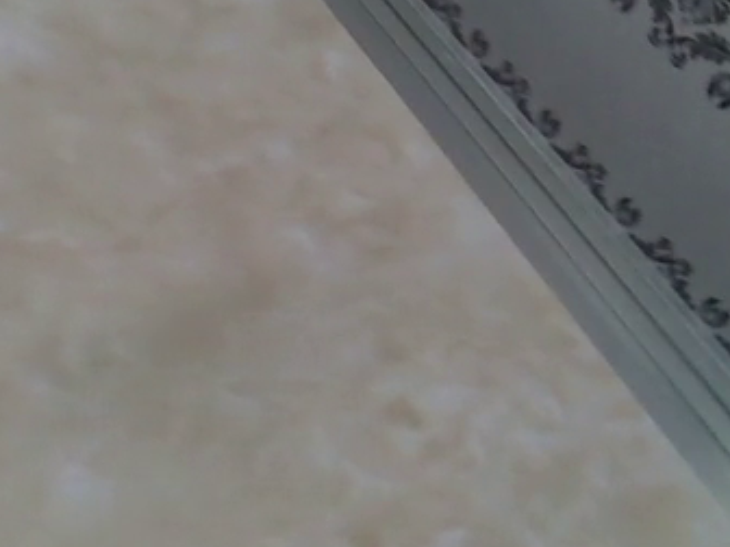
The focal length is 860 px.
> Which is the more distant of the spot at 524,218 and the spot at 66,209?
the spot at 524,218
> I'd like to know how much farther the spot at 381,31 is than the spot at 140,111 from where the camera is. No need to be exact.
6 centimetres
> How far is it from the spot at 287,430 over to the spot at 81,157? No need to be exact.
13 centimetres
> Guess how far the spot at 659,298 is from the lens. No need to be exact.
35 centimetres
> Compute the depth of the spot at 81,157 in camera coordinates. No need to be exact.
31 centimetres
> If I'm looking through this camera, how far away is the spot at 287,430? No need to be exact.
28 centimetres
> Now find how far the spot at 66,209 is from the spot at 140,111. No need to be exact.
6 centimetres
